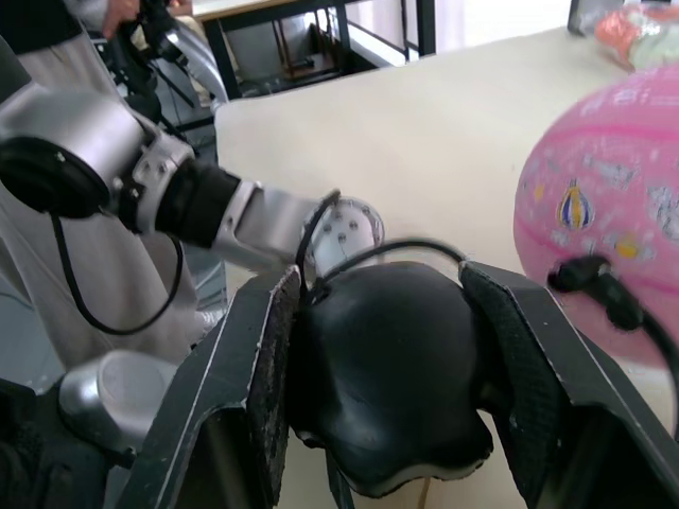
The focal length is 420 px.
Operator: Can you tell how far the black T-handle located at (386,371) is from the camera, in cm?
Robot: ~7.2 cm.
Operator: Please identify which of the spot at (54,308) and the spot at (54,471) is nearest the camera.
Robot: The spot at (54,471).
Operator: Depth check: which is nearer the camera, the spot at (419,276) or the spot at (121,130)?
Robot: The spot at (419,276).
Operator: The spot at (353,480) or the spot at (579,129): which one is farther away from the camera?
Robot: The spot at (579,129).
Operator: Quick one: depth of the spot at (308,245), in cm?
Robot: ~27.5 cm.
